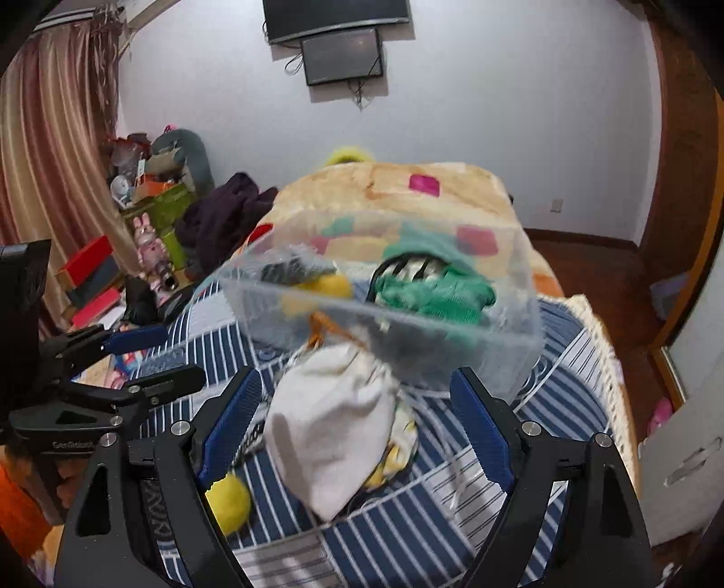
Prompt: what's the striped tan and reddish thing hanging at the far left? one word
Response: Curtain

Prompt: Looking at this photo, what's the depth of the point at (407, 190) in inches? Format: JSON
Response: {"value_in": 26.5}

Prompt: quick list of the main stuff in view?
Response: Bed, plastic bin, white cloth item, curtain, wall screen, grippers

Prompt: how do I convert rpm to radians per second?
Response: Multiply the rpm by 2π/60, which is about 0.105.

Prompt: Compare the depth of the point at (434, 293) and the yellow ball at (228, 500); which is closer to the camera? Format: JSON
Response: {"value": "yellow ball"}

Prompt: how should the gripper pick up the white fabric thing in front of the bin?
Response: Pinch a loose fold of the fabric gently and lift slowly so it doesn't snag on anything nearby.

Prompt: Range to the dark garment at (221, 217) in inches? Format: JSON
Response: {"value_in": 27.1}

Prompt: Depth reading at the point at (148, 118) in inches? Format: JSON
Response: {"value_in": 49.8}

